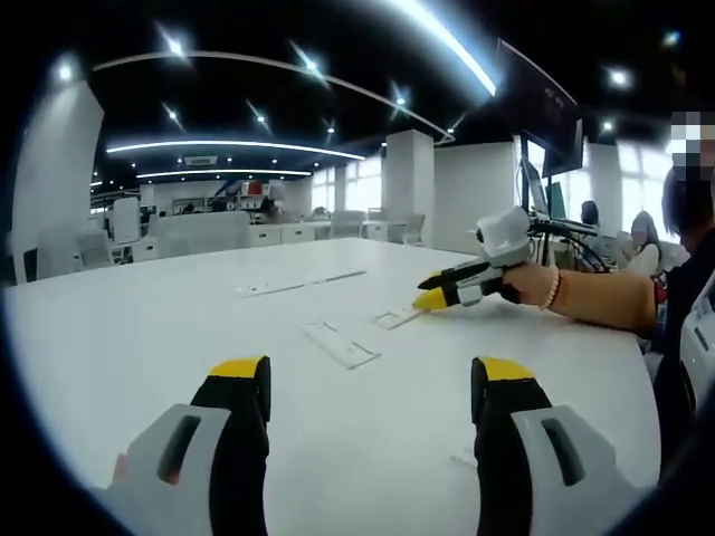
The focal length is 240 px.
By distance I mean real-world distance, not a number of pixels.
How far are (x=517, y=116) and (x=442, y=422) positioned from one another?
14.736 feet

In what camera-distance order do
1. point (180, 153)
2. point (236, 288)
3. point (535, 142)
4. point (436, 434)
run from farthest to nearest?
point (180, 153) → point (535, 142) → point (236, 288) → point (436, 434)

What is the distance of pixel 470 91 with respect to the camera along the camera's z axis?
259.5cm

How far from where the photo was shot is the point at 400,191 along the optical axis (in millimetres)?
4323

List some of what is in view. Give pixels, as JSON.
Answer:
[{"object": "white table", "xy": [134, 324]}]

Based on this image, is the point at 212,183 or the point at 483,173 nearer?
the point at 483,173

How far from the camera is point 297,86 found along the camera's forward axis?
2.743 meters

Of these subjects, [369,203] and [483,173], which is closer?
[483,173]

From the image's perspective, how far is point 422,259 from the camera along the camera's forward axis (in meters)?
0.756

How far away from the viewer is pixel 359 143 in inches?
196.71

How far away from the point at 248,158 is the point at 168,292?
6.223 meters

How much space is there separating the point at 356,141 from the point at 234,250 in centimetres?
485.7

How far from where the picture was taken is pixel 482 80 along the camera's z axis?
197.0cm

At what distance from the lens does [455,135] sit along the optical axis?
4.295m

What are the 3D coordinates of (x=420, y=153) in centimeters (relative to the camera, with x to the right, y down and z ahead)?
(101.6, -206.2, 412.0)

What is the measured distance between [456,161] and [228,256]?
5.014 meters

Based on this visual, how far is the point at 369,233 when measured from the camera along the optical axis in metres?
3.190

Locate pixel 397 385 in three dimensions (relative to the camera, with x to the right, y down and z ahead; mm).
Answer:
(25, 108, 182)
